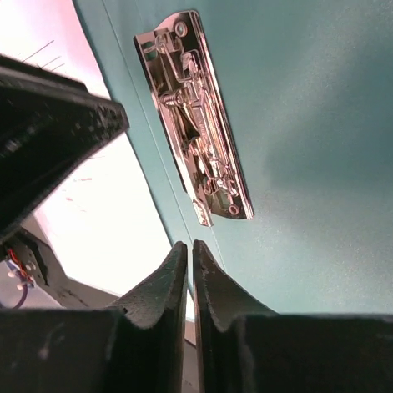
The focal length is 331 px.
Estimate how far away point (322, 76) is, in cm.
11.8
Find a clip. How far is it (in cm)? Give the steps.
Pixel: (194, 117)
Endpoints: (163, 19), (223, 217)
Apparent size = sqrt((223 - 163)^2 + (217 - 19)^2) = 207 px
True size: about 9.8 cm
Depth = focal length * true size / apparent size = 331 * 9.8 / 207 = 15.7 cm
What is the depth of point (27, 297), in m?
0.556
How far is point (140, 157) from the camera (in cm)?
20.2
